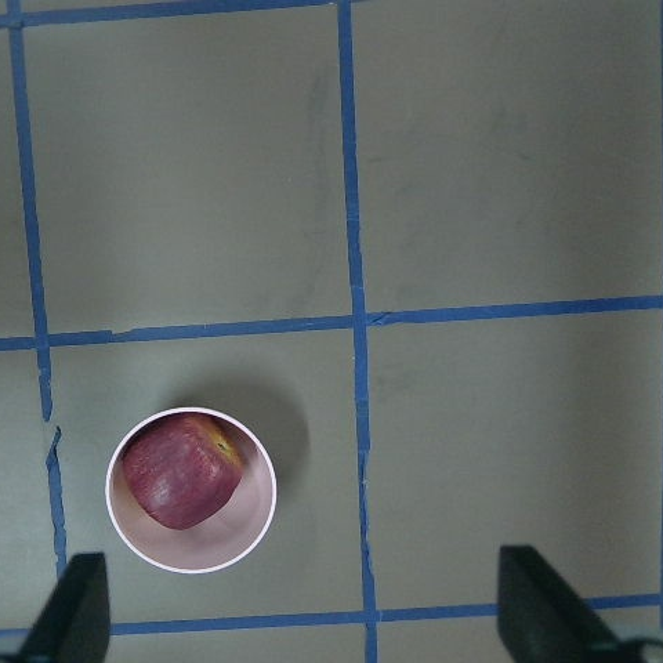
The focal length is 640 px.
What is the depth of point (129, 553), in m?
0.508
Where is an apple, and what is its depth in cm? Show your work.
Position in the image: (183, 466)
Edge pixels: (136, 499), (227, 439)
Size in pixels = √((227 − 136)² + (499 − 439)²) = 109 px
Actual size ≈ 7.9 cm
Depth = focal length × actual size / size in pixels = 640 × 7.9 / 109 = 46.4 cm
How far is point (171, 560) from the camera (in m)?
0.472
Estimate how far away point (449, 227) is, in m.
0.475
